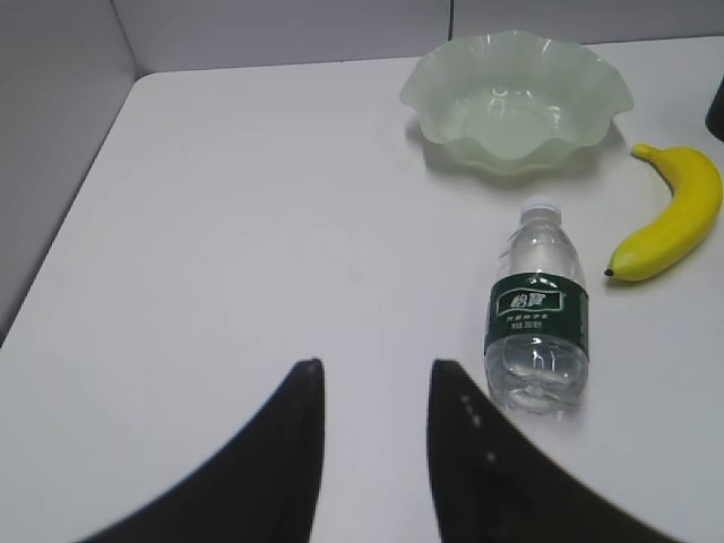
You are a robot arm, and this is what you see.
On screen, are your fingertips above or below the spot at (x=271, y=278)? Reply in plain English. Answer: In the camera image, the fingertips are below the spot at (x=271, y=278).
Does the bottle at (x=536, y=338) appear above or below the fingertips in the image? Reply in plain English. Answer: The bottle at (x=536, y=338) appears above the fingertips in the image.
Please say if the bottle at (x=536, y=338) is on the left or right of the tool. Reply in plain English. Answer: Relative to the gripper, the bottle at (x=536, y=338) is on the right.
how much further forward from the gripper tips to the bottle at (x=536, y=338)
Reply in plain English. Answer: In the pointing direction, the distance still to close between the jaws and the bottle at (x=536, y=338) is 8.2 inches.
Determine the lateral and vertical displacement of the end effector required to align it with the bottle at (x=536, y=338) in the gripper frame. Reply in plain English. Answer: The alignment correction needed for the bottle at (x=536, y=338) in gripper coordinates is 4.2 inches to the right and 4.0 inches down.
